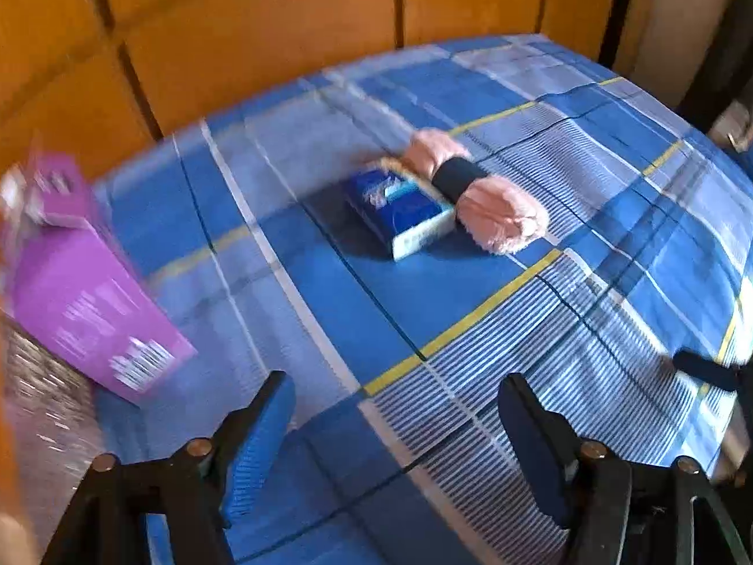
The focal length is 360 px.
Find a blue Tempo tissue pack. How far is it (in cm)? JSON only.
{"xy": [405, 213], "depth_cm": 23.1}
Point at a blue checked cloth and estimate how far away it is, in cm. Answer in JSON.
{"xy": [396, 509], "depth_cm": 14.9}
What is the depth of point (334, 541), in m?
0.139
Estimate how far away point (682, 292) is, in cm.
21.5
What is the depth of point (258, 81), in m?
0.393
